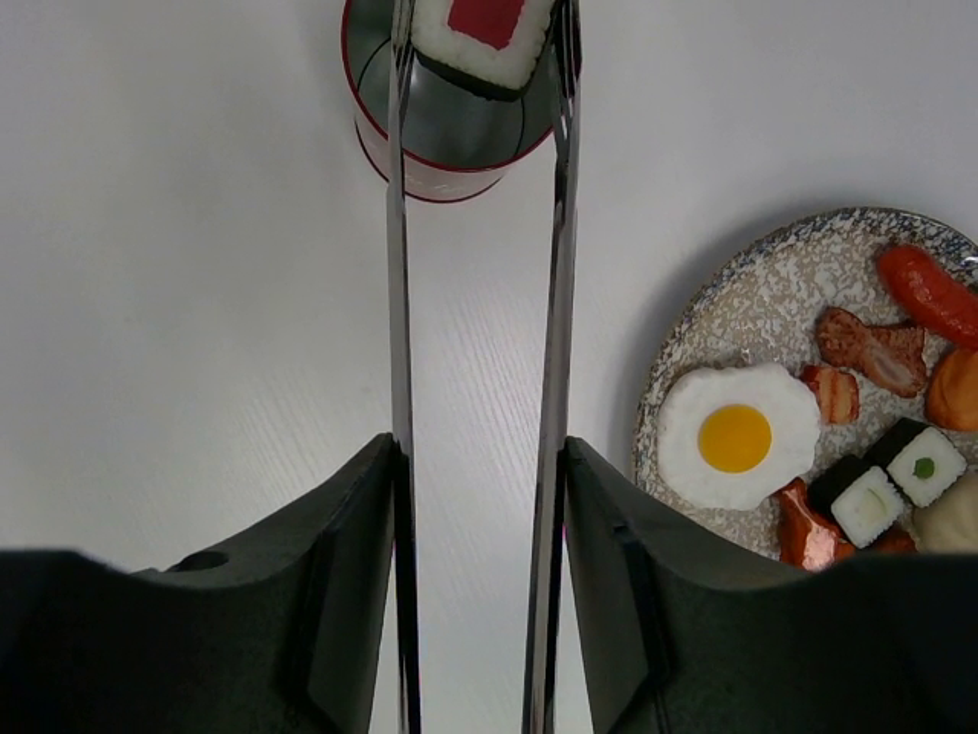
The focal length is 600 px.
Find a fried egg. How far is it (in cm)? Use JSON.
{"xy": [738, 428], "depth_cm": 32.7}
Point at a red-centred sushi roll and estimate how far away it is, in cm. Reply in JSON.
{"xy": [469, 31], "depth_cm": 18.3}
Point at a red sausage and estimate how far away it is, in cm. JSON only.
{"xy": [919, 283], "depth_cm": 32.7}
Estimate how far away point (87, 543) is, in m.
0.307
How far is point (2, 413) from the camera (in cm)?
29.0
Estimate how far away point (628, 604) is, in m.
0.081
